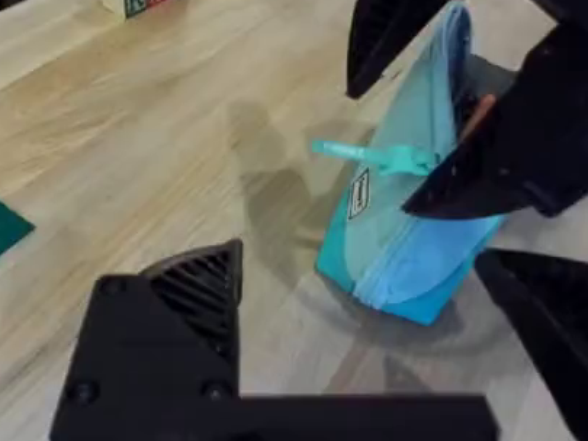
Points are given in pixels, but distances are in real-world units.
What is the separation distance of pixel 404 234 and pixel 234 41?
0.929 feet

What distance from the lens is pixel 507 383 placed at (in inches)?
12.00

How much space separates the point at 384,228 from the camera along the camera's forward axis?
283 mm

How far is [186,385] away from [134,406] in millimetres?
11

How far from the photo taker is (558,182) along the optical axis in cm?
19.3

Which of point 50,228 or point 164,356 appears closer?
point 164,356

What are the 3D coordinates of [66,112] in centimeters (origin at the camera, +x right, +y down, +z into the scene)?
(-17.0, -8.0, 37.9)

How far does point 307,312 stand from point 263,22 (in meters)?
0.309

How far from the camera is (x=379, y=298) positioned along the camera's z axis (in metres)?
0.289

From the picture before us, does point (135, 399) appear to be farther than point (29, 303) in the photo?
No

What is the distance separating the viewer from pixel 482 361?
31.1 cm

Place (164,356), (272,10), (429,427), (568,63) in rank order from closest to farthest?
1. (429,427)
2. (164,356)
3. (568,63)
4. (272,10)

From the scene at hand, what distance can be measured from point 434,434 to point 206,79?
1.266 feet

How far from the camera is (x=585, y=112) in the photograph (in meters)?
0.181

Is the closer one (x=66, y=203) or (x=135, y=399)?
(x=135, y=399)

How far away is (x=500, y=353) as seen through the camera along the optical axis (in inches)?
12.44

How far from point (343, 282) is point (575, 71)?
0.531ft

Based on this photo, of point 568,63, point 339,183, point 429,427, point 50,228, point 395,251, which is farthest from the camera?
point 339,183

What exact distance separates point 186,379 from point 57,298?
0.211 metres

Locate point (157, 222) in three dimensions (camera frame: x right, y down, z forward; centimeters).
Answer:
(-8.7, 0.1, 33.2)

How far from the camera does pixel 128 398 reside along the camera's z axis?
0.334 ft

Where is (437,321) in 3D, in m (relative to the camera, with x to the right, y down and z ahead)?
(0.084, 0.060, 0.323)

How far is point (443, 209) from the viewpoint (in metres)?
0.231
